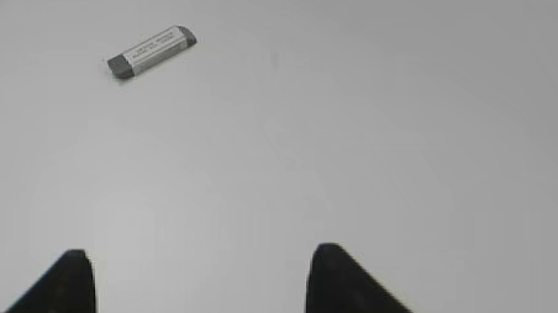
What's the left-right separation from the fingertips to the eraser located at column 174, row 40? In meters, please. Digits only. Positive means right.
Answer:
-0.013
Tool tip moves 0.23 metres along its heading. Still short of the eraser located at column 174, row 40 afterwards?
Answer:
Yes
